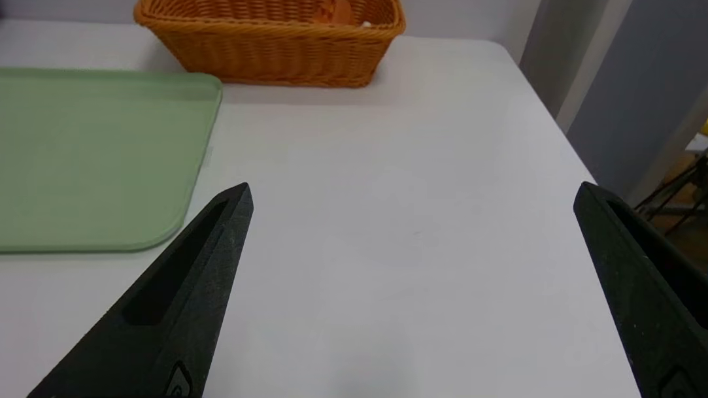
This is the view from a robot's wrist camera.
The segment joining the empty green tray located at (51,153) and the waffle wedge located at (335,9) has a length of thirty-four centimetres.
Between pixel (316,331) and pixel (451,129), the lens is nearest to pixel (316,331).
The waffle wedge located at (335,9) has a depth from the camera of fifty-two centimetres.
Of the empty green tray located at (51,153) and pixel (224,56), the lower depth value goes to the empty green tray located at (51,153).
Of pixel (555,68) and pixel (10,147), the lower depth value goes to pixel (10,147).
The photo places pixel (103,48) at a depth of fifty-seven centimetres.
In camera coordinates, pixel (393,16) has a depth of forty-nine centimetres.
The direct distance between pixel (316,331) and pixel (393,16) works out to thirty-seven centimetres.
